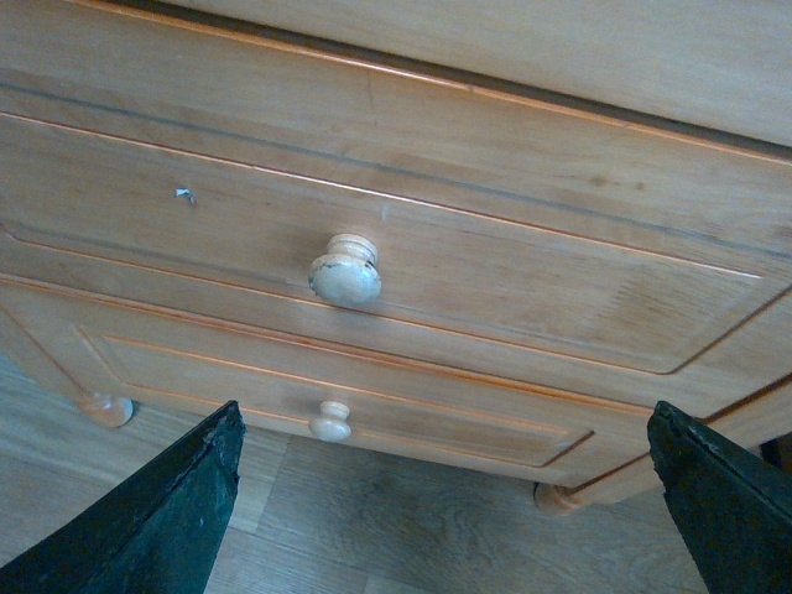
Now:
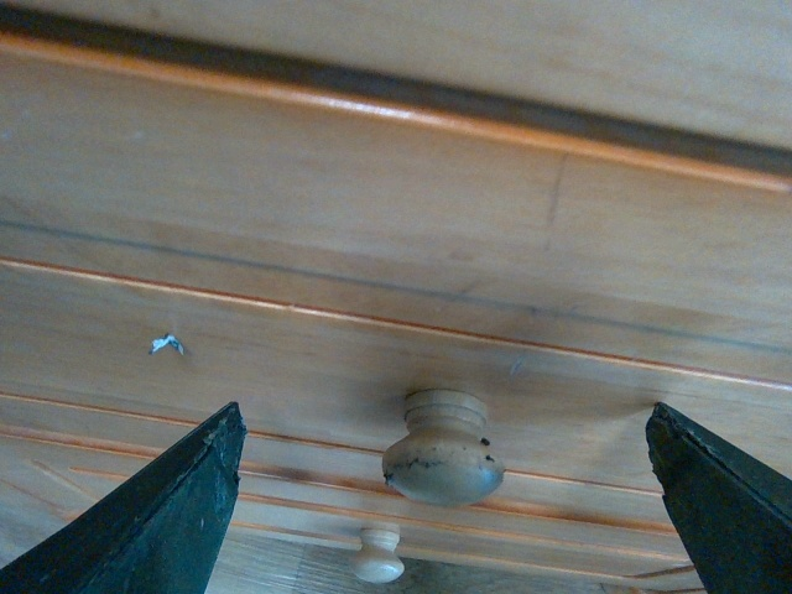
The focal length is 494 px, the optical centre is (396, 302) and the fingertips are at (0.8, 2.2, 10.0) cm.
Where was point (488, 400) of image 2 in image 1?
[375, 242]
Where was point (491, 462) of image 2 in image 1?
[371, 269]
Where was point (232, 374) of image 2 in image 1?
[222, 223]
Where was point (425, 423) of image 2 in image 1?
[335, 250]
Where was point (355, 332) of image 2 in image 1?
[291, 185]
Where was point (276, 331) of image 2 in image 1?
[247, 185]
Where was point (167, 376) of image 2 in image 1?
[183, 227]
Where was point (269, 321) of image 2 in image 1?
[243, 177]
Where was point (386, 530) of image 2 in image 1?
[338, 401]
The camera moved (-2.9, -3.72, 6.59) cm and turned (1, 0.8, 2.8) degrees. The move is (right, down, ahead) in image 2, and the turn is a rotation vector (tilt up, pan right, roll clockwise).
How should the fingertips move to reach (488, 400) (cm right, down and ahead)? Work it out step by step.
In image 1: (375, 242)
Lens distortion: small
Corrected for the turn = (375, 242) rotated by (-1, -0.8, -2.8) degrees = (365, 252)
Parallax in y = 252 − 400 = -148 px
Pixels from centre = 252 − 302 = -50 px
Depth = (focal length × move down − pixels from centre × move ahead) ÷ parallax = (494 × (-3.72) − (-50) × 6.59) ÷ (-148) = (-1837.68 − (-329.5)) ÷ (-148) = -1508.18 ÷ (-148) = 10.2 cm
Right of the camera = (x − centre x) × depth ÷ focal length = (488 − 396) × 10.2 ÷ 494 = 1.9 cm
Down from the camera = (y − centre y) × depth ÷ focal length = (400 − 302) × 10.2 ÷ 494 = 2.0 cm
Offset = (right, down, depth) − fingertips = (1.9, 2.0, 10.2) − (0.8, 2.2, 10.0) = (1.1, -0.2, 0.2) cm
If I closed now, would that point be between the fingertips? yes
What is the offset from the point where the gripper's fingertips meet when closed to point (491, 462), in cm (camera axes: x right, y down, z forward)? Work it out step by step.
In image 1: (371, 269)
Lens distortion: small
Corrected for the turn = (371, 269) rotated by (-1, -0.8, -2.8) degrees = (363, 279)
Parallax in y = 279 − 462 = -183 px
Pixels from centre = 279 − 302 = -23 px
Depth = (focal length × move down − pixels from centre × move ahead) ÷ parallax = (494 × (-3.72) − (-23) × 6.59) ÷ (-183) = (-1837.68 − (-151.57)) ÷ (-183) = -1686.11 ÷ (-183) = 9.2 cm
Right of the camera = (x − centre x) × depth ÷ focal length = (491 − 396) × 9.2 ÷ 494 = 1.8 cm
Down from the camera = (y − centre y) × depth ÷ focal length = (462 − 302) × 9.2 ÷ 494 = 3.0 cm
Offset = (right, down, depth) − fingertips = (1.8, 3.0, 9.2) − (0.8, 2.2, 10.0) = (1.0, 0.8, -0.8) cm
If I closed now, would that point be between the fingertips? yes
